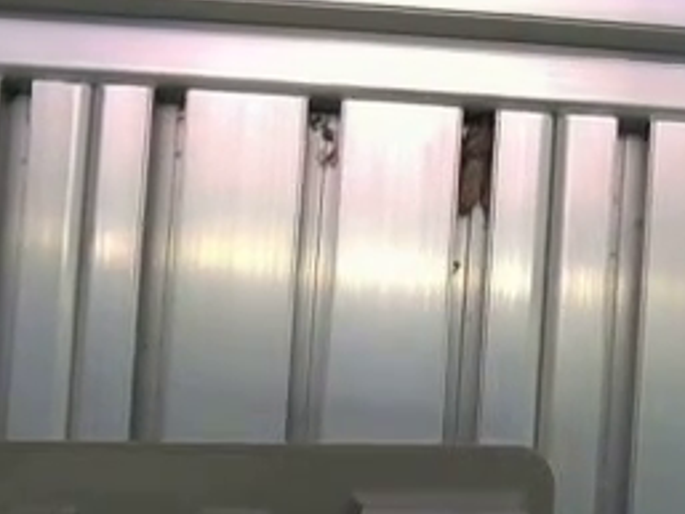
Query: Would you say pixel (497, 491) sits under 40 centimeters away from the camera?
Result: yes
Query: Estimate how far from the lens pixel (366, 435) is. Give it in cm.
Result: approx. 26.6 centimeters
Query: What is the depth value of pixel (659, 334) (cm)?
Result: approx. 26.7 centimeters
